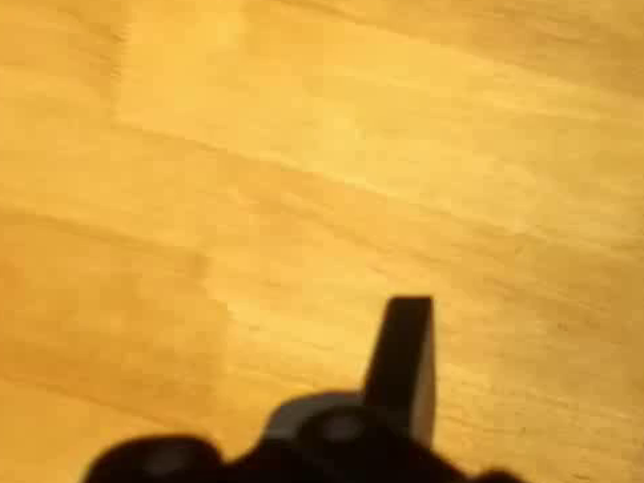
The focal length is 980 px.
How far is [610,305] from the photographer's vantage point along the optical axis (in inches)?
18.48

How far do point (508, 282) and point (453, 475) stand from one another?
387mm

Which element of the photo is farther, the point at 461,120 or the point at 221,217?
the point at 221,217

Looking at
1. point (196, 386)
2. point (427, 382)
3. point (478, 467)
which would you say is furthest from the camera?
point (196, 386)

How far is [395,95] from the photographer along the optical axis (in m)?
0.480

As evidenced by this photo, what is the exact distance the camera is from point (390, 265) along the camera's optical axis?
0.498 metres

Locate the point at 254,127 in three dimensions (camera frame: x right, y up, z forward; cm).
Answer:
(-3.2, 5.7, 50.4)

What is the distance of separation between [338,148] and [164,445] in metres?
0.388

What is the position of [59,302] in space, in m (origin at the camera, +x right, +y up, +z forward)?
(-0.135, -0.032, 0.556)

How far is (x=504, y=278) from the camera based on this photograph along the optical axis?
1.583 feet

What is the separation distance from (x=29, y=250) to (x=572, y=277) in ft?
0.936

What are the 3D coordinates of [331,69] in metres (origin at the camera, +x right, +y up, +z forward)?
(0.006, 0.084, 0.487)

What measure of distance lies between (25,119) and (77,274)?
0.084 m

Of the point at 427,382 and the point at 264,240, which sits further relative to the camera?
the point at 264,240

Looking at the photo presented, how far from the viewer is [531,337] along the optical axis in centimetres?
48.5

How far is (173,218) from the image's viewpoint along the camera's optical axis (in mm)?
527

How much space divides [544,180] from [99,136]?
0.228m

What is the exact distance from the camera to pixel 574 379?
483 millimetres

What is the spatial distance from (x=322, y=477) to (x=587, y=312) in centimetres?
38.8

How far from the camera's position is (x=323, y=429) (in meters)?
0.116

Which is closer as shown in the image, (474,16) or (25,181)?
(474,16)

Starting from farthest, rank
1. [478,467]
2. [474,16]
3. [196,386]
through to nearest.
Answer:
1. [196,386]
2. [478,467]
3. [474,16]

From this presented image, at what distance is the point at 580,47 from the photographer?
0.449 m
